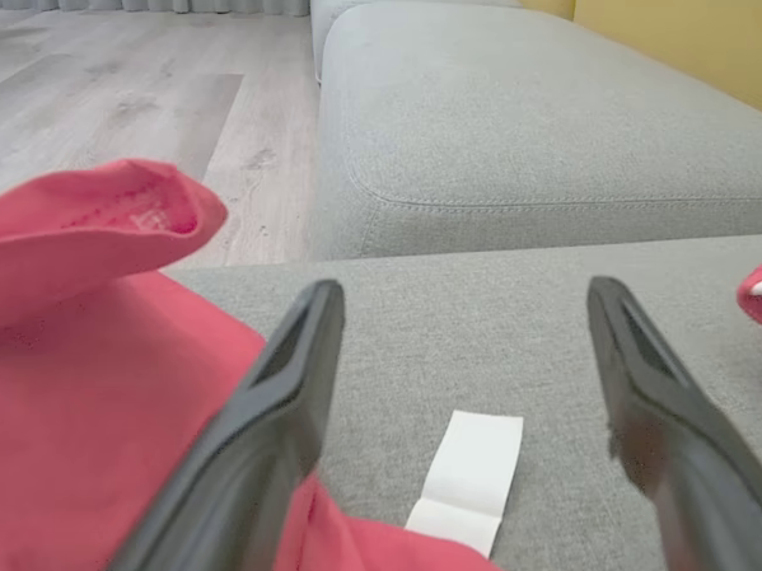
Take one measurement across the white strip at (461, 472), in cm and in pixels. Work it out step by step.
Physical span ≈ 2.5 cm
Opposite edges: (431, 462), (509, 489)
Apparent span = sqrt((509 - 431)^2 + (489 - 462)^2) = 83 px
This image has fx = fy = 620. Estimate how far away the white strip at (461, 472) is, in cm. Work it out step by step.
Distance from the camera = focal length * physical span / apparent span = 620 * 2.5 / 83 = 18.7 cm
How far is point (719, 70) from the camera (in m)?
0.97
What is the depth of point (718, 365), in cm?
25.4
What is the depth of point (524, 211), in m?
0.52
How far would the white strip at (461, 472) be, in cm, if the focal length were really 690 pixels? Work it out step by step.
Distance from the camera = focal length * physical span / apparent span = 690 * 2.5 / 83 = 20.8 cm
